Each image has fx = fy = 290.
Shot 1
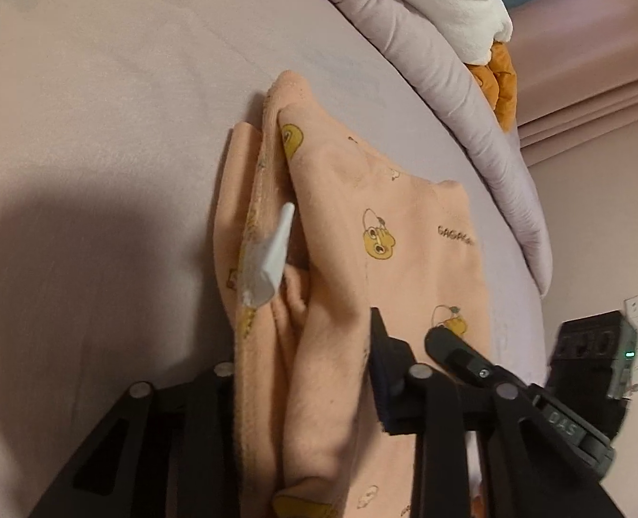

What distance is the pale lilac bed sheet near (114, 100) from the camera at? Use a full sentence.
Seen from the camera, the pale lilac bed sheet near (114, 100) lies at a depth of 8.1 centimetres.
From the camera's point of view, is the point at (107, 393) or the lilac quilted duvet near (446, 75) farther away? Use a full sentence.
Between the lilac quilted duvet near (446, 75) and the point at (107, 393), the more distant from the lens is the lilac quilted duvet near (446, 75).
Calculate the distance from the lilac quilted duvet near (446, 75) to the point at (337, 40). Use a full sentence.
The real-world distance between the lilac quilted duvet near (446, 75) and the point at (337, 40) is approximately 19.4 centimetres.
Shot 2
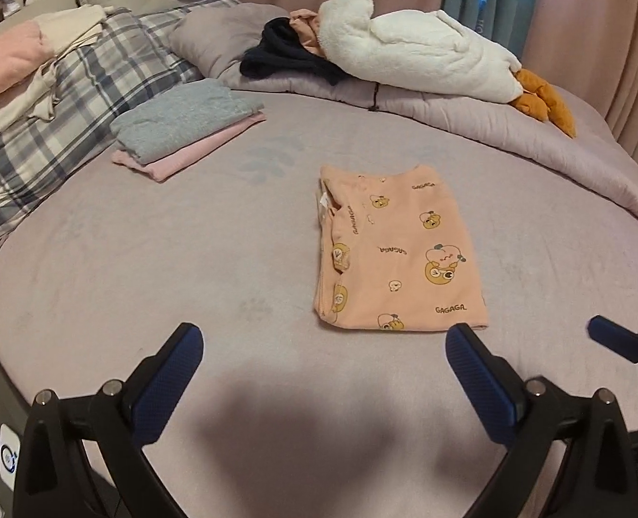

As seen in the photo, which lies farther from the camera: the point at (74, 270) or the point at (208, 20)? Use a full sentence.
Between the point at (208, 20) and the point at (74, 270), the one that lies farther from the camera is the point at (208, 20).
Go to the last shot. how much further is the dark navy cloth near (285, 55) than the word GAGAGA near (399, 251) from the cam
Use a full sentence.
The distance from the camera to the dark navy cloth near (285, 55) exceeds that to the word GAGAGA near (399, 251) by 21.6 centimetres.
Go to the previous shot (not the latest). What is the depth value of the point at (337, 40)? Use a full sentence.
Measured from the camera, the point at (337, 40) is 22.2 centimetres away.
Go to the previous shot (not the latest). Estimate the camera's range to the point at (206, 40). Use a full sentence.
The point at (206, 40) has a depth from the camera of 11.8 centimetres.
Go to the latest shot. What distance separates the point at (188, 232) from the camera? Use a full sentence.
The range from the camera to the point at (188, 232) is 31.9 centimetres.
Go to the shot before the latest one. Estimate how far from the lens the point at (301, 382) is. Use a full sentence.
The z-distance from the camera to the point at (301, 382) is 7.7 centimetres.
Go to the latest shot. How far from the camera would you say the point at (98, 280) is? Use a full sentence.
Measured from the camera, the point at (98, 280) is 26.4 centimetres away.
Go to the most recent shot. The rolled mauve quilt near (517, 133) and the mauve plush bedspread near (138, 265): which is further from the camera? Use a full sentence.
Comparing the rolled mauve quilt near (517, 133) with the mauve plush bedspread near (138, 265), the object at greater depth is the rolled mauve quilt.
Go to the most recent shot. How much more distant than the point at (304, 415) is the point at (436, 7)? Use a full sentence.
The point at (436, 7) sits deeper in the scene than the point at (304, 415), by 55.5 centimetres.
